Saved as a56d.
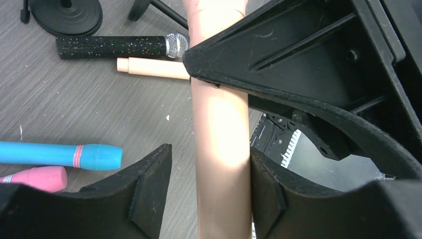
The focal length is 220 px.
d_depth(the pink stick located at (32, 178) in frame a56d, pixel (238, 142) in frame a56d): 19 centimetres
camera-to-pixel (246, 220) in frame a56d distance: 12 centimetres
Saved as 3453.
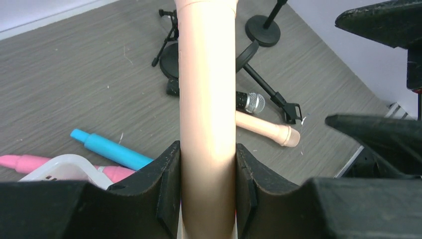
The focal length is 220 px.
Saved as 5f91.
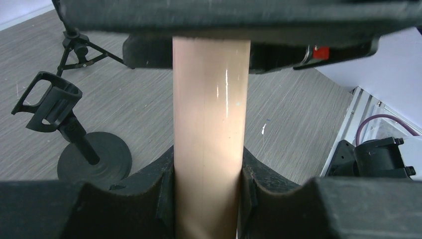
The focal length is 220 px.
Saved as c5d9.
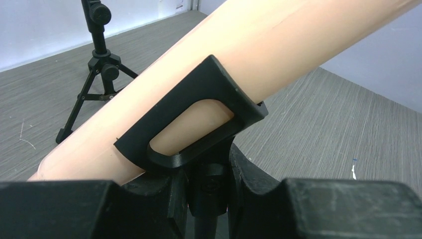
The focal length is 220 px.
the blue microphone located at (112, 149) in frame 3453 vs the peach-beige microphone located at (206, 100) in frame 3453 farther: The blue microphone
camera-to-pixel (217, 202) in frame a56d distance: 11 centimetres
